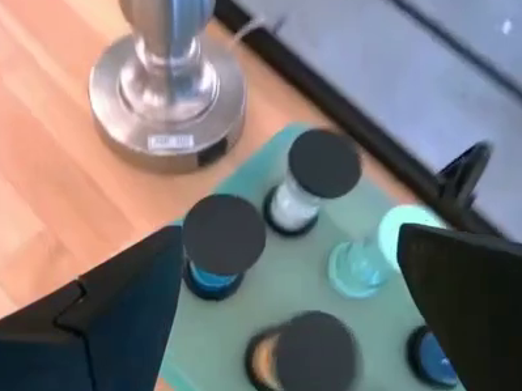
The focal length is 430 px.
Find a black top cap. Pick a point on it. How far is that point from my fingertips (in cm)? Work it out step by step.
Where the fingertips would meet: pixel (298, 245), depth ~ 10.9 cm
Black top cap: pixel (224, 230), depth ~ 23.3 cm
Ahead = object depth - fingertip depth = 23.3 - 10.9 = 12.4 cm
Right of the fingertips ~ -2.8 cm
Down from the fingertips ~ 1.3 cm
Straight-line distance = sqrt(ahead**2 + right**2 + down**2) = sqrt(12.4**2 + (-2.8)**2 + 1.3**2) = 12.8 cm
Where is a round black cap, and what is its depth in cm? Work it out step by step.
Pixel: (326, 165)
Edge pixels: (289, 164), (360, 164)
Apparent size = 360 - 289 = 71 px
Real size ~ 4.5 cm
Depth = focal length * real size / apparent size = 430 * 4.5 / 71 = 27.3 cm
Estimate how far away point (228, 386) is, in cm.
29.1
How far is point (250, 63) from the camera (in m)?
0.406
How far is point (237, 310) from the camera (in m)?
0.312
